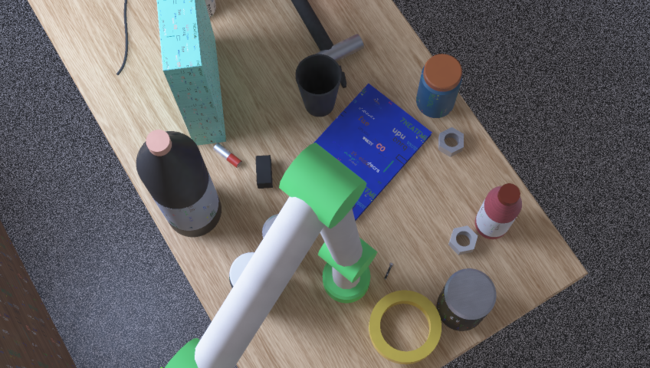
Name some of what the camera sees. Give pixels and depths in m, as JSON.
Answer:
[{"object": "nut", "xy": [454, 135], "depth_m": 1.466}, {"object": "hammer", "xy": [323, 36], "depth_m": 1.510}]

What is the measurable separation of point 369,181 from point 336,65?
19.1 cm

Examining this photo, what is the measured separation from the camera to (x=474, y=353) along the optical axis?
78.41 inches

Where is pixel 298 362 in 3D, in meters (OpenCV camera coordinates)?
(-0.040, 0.268, 1.368)

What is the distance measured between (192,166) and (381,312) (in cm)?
37.4

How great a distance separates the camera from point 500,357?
198.8 centimetres

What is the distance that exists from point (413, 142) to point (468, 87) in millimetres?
770

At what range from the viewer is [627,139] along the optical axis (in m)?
2.144

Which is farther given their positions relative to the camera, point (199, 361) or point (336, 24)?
point (336, 24)

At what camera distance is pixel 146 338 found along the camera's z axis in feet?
6.594

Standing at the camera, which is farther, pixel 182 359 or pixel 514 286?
pixel 514 286

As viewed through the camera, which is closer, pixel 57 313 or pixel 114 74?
pixel 114 74

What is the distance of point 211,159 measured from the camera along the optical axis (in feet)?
4.827

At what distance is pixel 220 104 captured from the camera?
145.6cm

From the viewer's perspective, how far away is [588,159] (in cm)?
213.0

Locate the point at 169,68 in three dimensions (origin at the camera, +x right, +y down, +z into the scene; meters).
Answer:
(-0.206, -0.153, 1.208)

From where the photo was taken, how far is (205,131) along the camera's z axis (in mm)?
1427

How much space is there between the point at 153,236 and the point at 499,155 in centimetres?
92.7
